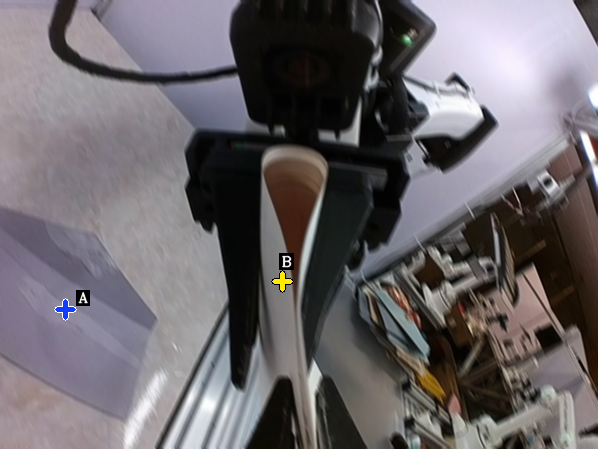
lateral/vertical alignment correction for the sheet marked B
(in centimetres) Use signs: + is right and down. [-0.7, -2.9]
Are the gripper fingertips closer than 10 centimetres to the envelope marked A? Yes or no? No.
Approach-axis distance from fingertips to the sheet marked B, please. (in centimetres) 1.8
